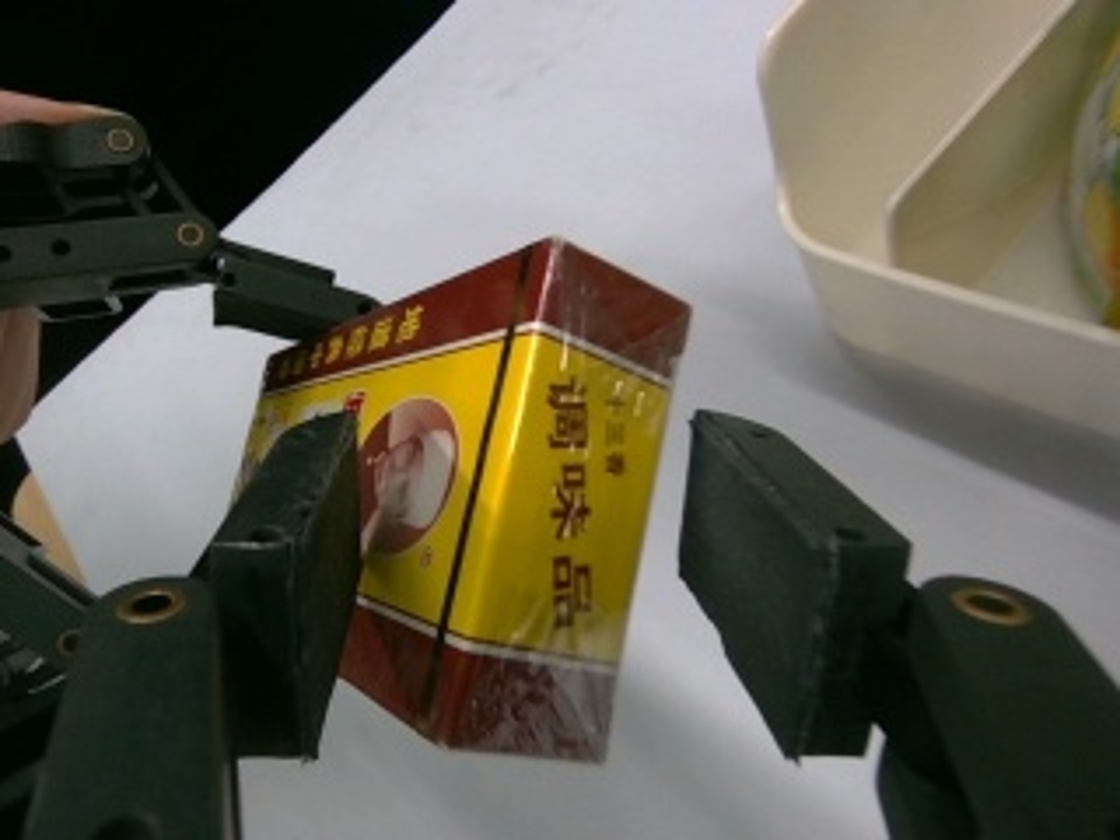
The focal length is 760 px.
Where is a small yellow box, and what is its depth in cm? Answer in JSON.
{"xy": [502, 376], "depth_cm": 9.9}
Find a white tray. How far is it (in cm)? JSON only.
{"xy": [918, 96], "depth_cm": 22.3}
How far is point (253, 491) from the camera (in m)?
0.079
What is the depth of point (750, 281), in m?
0.259
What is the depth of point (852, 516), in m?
0.073
